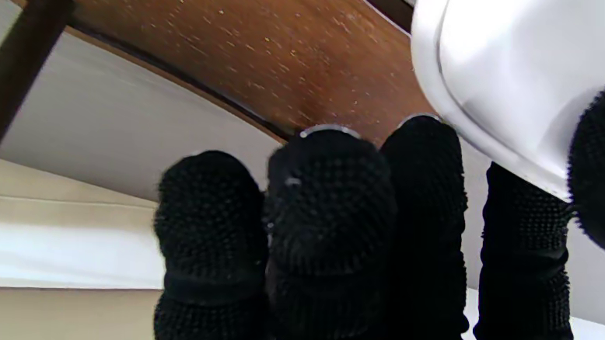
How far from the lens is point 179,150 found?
317mm

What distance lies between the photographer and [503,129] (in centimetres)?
10.4

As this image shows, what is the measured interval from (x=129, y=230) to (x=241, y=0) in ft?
0.862

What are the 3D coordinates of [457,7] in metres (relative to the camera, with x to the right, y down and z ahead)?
(0.033, -0.034, 0.088)

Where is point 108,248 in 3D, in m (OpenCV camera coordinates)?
(-0.156, 0.066, 0.374)

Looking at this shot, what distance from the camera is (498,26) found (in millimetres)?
89

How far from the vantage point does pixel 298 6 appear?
0.599ft

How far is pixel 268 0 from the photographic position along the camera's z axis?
0.601 ft

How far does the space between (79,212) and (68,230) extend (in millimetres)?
17

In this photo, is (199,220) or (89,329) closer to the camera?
(199,220)

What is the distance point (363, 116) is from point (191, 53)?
0.303 feet

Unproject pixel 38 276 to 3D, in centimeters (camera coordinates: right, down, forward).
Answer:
(-19.7, 8.2, 35.1)

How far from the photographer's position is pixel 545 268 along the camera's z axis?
0.355 feet

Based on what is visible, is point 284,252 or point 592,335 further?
point 592,335

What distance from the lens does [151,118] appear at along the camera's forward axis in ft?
0.931

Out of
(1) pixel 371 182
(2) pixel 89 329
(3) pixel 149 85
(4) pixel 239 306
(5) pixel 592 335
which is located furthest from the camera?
(5) pixel 592 335

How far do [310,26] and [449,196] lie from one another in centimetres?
12.4

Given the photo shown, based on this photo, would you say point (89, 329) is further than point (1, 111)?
Yes

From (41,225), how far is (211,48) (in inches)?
9.51

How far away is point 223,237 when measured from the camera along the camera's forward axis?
0.270ft

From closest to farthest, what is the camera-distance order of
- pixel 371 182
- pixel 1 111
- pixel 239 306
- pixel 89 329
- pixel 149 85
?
pixel 371 182 → pixel 239 306 → pixel 1 111 → pixel 149 85 → pixel 89 329

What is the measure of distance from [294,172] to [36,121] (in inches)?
11.77

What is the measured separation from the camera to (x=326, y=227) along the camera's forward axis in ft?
0.216
